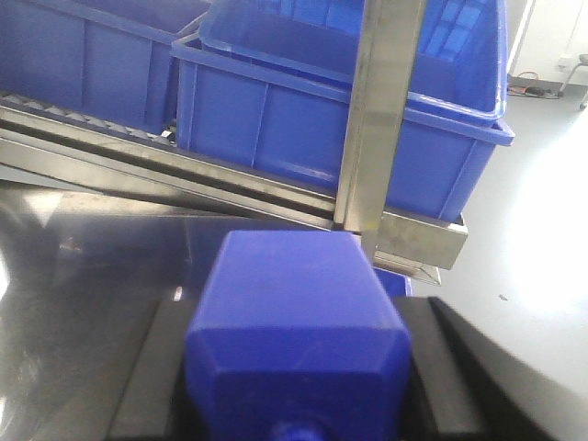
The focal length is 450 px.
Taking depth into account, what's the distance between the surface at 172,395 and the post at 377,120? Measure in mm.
about 486 mm

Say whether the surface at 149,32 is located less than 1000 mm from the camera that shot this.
yep

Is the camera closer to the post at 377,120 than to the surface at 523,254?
yep

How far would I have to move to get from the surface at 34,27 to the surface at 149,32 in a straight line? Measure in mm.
about 169 mm

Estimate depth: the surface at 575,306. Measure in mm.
about 1518 mm

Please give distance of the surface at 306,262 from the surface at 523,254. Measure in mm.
about 1868 mm

